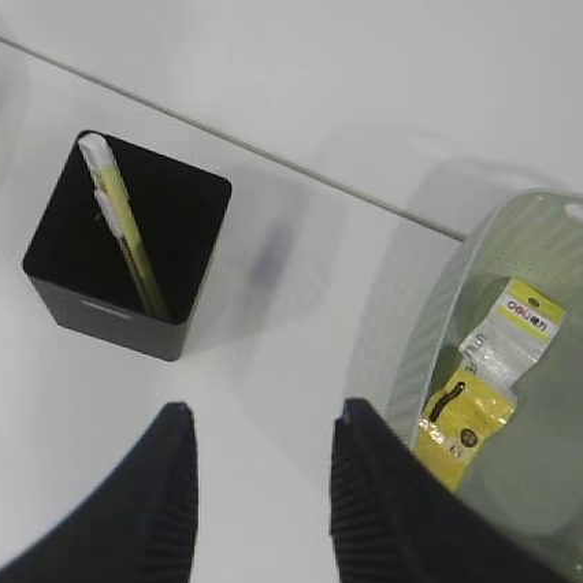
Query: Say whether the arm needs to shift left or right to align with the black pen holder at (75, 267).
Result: left
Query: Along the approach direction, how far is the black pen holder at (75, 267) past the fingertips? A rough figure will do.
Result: 20 centimetres
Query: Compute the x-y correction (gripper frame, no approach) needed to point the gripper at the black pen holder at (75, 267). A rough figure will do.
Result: 9 centimetres left / 6 centimetres down
